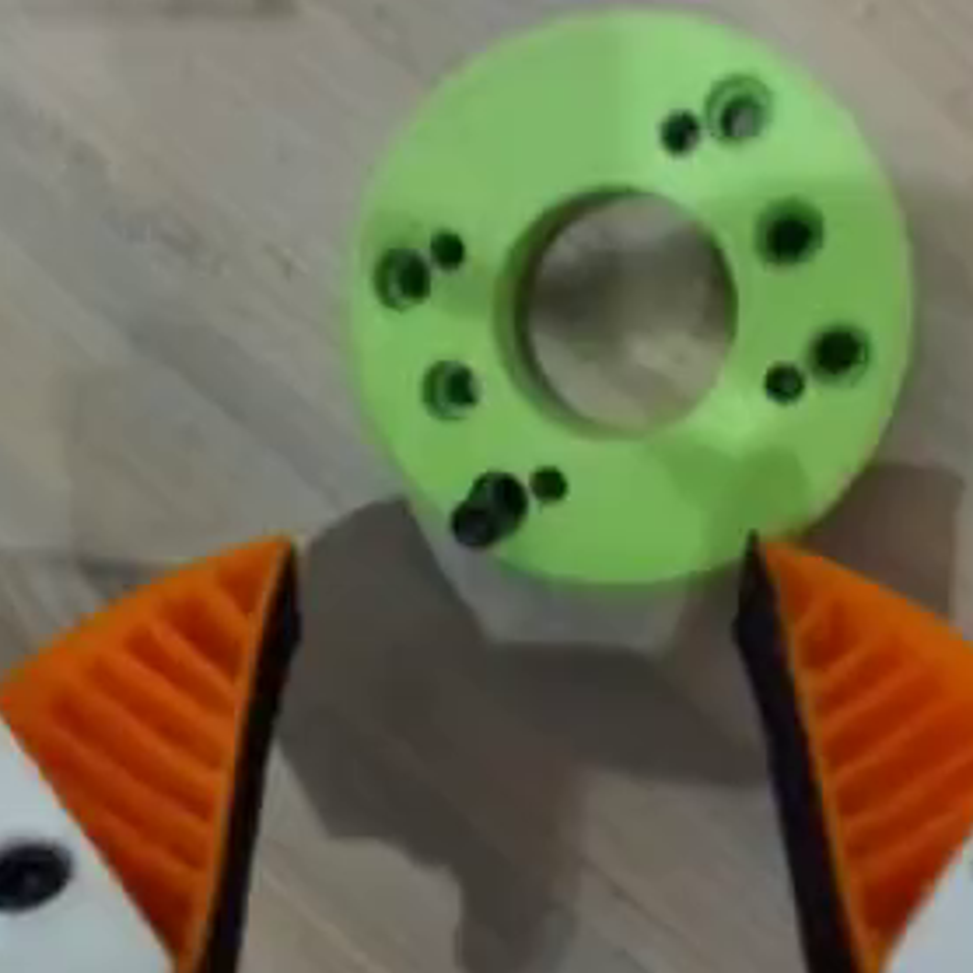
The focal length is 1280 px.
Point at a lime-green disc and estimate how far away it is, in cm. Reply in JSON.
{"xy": [614, 103], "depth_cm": 19.2}
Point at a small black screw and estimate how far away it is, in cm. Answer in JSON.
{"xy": [22, 869], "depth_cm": 13.6}
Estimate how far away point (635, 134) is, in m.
0.192
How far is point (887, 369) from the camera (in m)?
0.192
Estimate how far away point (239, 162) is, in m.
0.226
